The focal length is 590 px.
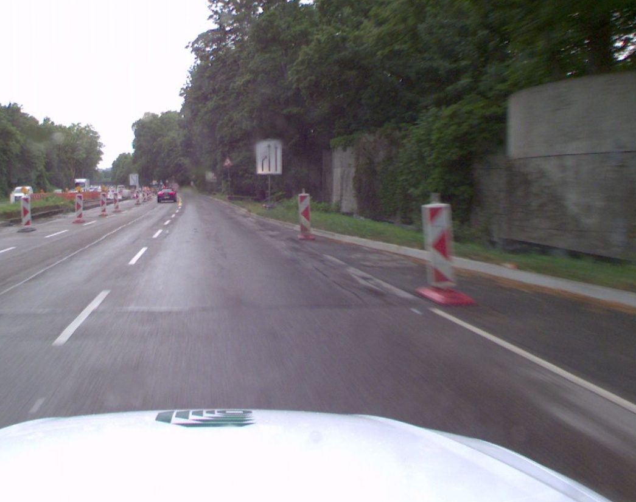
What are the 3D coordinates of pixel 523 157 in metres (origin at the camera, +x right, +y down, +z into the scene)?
(4.36, -2.12, 14.27)

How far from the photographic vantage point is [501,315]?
24.3ft

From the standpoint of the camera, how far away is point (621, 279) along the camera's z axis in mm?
8696

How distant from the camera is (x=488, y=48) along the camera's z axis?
26.3 metres

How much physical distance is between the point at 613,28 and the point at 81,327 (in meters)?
15.2

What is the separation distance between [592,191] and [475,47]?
1466cm

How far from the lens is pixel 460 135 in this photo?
814 inches

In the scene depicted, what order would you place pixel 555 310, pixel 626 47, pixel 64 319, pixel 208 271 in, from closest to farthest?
pixel 64 319
pixel 555 310
pixel 208 271
pixel 626 47

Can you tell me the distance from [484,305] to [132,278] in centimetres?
530

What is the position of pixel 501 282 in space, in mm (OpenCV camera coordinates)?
(2539, 408, 9538)

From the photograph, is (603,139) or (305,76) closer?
(603,139)

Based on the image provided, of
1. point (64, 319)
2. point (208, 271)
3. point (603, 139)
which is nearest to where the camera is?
point (64, 319)

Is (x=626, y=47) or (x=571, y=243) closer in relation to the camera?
(x=571, y=243)

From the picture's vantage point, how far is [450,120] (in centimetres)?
2116

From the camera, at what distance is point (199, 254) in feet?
42.4

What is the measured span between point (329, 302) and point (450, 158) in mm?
14832

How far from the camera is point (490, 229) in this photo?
59.0 feet

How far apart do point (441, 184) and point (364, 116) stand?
469 inches

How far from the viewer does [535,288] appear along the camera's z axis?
9091mm

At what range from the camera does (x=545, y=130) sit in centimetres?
1346

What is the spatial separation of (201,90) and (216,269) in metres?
65.8

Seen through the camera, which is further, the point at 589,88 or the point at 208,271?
the point at 589,88

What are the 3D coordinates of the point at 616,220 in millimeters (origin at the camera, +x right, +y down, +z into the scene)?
(5424, -653, 12607)
